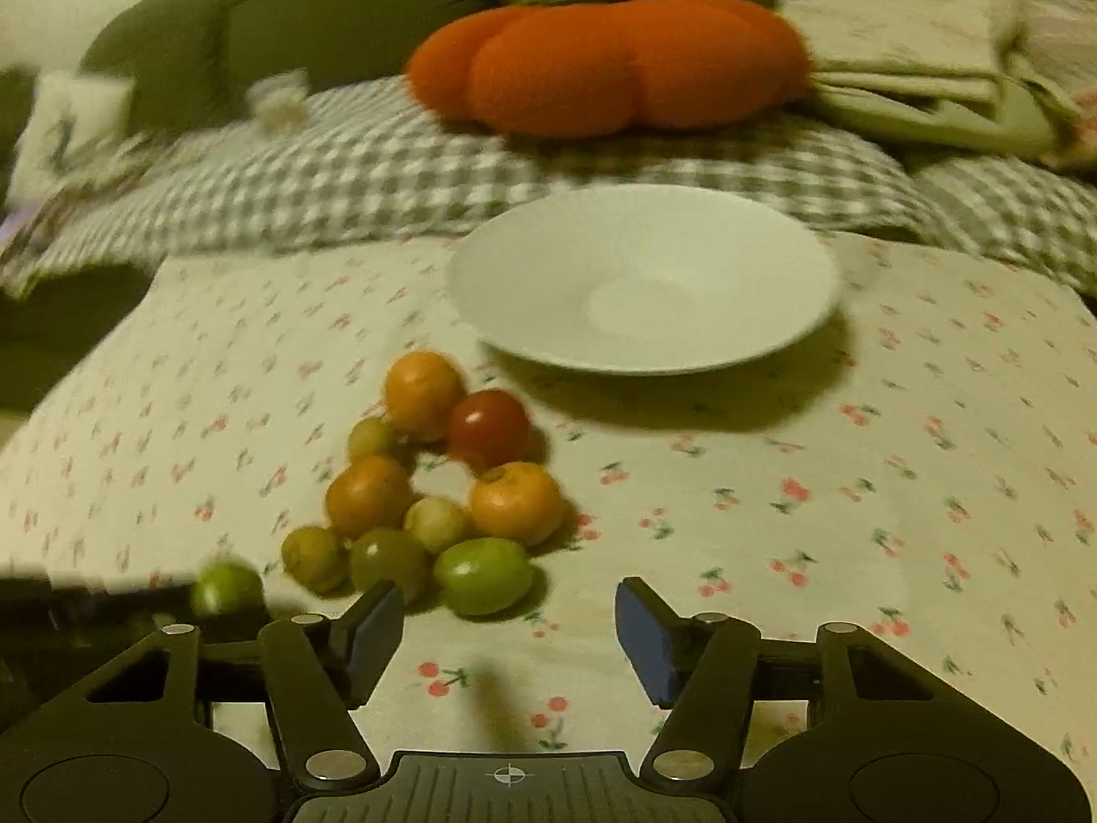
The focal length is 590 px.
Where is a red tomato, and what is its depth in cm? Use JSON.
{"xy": [490, 428], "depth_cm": 24.3}
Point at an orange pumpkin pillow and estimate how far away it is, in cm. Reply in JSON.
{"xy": [693, 59], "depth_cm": 33.5}
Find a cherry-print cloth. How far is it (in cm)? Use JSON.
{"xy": [931, 471], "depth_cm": 21.3}
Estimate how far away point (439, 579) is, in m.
0.203
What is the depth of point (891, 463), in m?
0.221
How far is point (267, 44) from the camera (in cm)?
85.1
